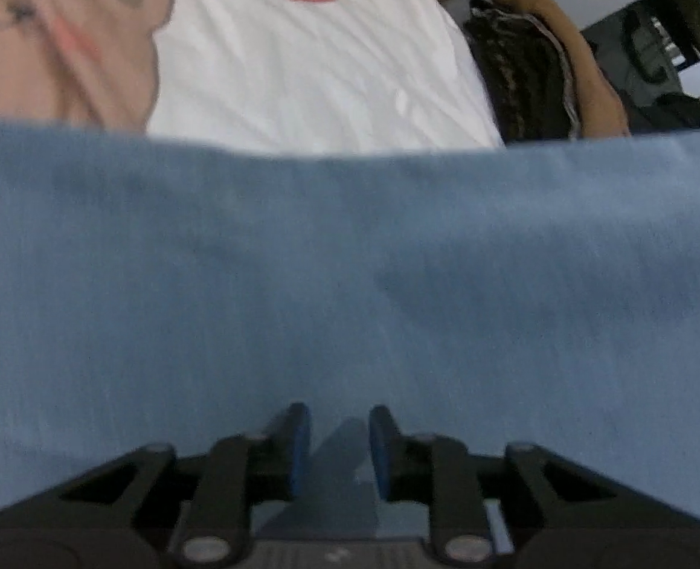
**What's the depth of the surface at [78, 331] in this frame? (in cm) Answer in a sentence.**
Relative to the camera, the surface at [78, 331] sits at a depth of 13.1 cm.

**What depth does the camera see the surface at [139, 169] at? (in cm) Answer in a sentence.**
From where the picture was taken, the surface at [139, 169] is about 16.1 cm away.

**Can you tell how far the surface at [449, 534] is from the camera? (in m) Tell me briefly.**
The surface at [449, 534] sits 0.062 m from the camera.

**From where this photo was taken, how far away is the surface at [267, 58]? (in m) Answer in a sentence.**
The surface at [267, 58] appears at a camera distance of 0.253 m.

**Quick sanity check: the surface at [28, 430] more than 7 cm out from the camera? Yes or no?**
Yes.

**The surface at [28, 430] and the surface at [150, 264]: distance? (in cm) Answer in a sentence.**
The segment joining the surface at [28, 430] and the surface at [150, 264] has a length of 7.4 cm.

